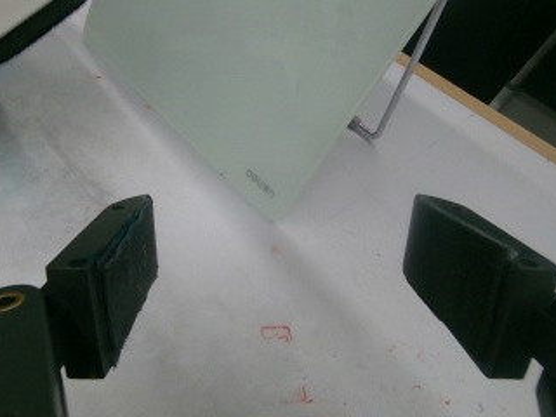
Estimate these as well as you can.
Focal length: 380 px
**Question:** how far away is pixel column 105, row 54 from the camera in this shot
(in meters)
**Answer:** 0.264

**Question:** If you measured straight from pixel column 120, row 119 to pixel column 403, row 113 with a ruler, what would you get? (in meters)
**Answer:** 0.246

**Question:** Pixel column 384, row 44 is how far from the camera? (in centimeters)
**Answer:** 17.3

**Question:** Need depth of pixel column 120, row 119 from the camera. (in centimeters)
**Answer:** 23.2

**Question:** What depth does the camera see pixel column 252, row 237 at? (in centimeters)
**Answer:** 20.4

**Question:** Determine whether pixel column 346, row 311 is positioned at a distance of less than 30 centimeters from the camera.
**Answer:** yes

